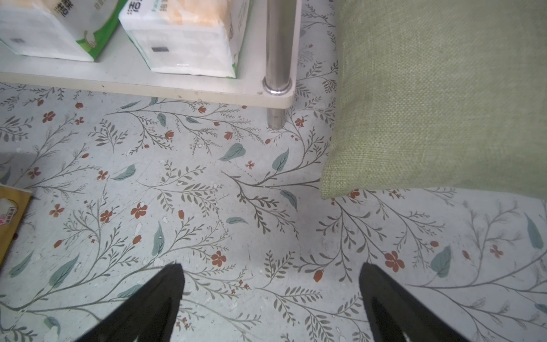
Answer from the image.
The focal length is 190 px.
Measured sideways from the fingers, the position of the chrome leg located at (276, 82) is 4 millimetres right.
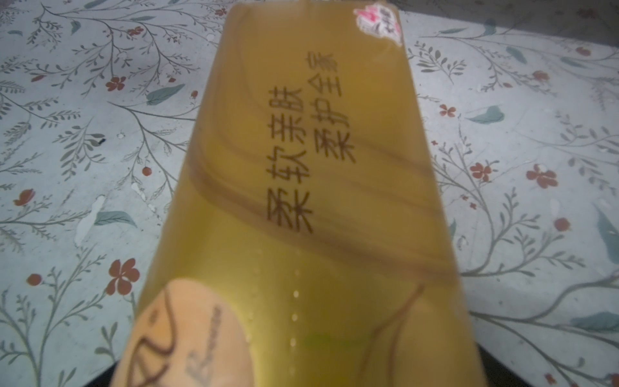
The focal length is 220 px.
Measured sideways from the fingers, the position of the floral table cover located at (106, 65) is 194 millimetres left.
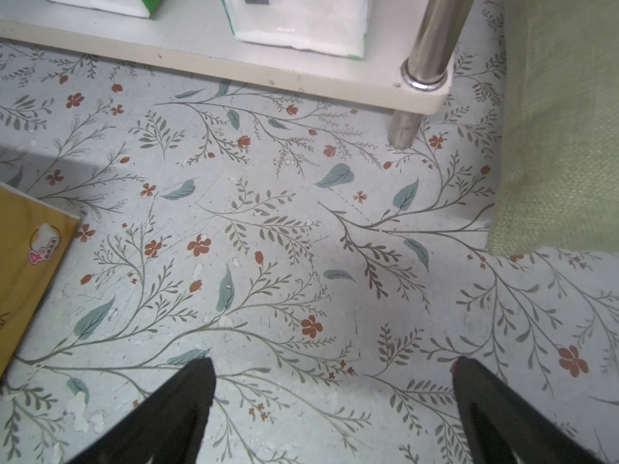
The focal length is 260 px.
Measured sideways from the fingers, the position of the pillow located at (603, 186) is 124 millimetres right.
